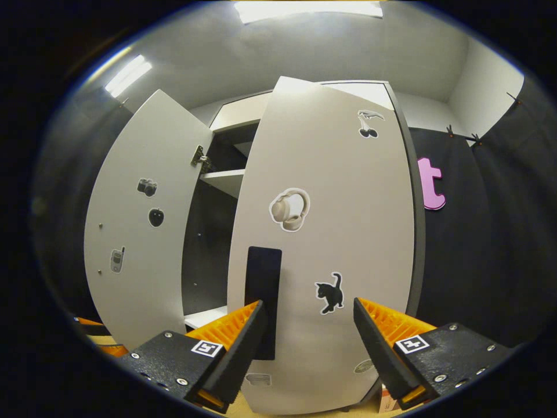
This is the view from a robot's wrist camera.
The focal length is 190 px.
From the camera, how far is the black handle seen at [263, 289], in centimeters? The black handle seen at [263, 289] lies at roughly 16.5 centimeters from the camera.
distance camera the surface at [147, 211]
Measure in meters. The depth of the surface at [147, 211] is 0.307 meters.
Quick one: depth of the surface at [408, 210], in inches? In camera coordinates, the surface at [408, 210] has a depth of 8.5 inches.
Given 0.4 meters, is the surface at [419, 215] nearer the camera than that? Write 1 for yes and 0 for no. 1
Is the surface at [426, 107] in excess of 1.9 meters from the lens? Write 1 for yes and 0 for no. 0
